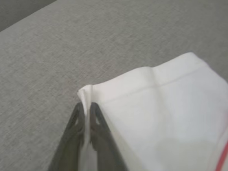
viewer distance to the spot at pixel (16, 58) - 4 in
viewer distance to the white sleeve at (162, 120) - 4 in
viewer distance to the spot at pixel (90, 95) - 4 in
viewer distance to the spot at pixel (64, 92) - 4 in
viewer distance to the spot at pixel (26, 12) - 9 in
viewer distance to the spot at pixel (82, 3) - 6 in
